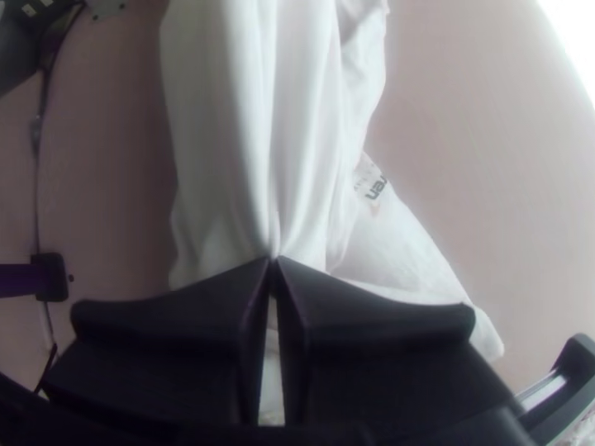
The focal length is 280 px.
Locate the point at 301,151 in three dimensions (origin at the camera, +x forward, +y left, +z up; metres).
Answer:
(0.129, -0.002, 0.033)

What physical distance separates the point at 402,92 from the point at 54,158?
332mm

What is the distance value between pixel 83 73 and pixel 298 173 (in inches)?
10.56

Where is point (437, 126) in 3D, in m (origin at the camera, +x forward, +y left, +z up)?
(0.209, -0.120, 0.077)

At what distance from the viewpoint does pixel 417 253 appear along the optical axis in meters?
0.184

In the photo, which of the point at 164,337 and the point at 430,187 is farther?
the point at 430,187

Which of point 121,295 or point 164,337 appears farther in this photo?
point 121,295

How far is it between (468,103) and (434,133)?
0.057 metres

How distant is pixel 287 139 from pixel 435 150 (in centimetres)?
14.4

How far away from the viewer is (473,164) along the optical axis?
20.8cm

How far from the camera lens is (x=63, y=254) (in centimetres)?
19.2

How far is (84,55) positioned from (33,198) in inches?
6.55

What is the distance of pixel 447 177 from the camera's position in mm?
206

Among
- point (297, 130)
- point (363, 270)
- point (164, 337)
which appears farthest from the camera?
point (363, 270)

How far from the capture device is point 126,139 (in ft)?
0.656

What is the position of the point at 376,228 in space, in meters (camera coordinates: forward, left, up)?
(0.180, -0.051, -0.004)

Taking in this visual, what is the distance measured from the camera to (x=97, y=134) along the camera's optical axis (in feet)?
0.654

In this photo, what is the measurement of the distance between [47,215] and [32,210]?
29mm

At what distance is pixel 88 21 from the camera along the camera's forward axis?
0.206 metres

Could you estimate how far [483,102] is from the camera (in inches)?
8.38

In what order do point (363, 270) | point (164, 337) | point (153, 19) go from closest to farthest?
point (164, 337)
point (363, 270)
point (153, 19)

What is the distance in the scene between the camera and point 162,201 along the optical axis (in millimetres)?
198
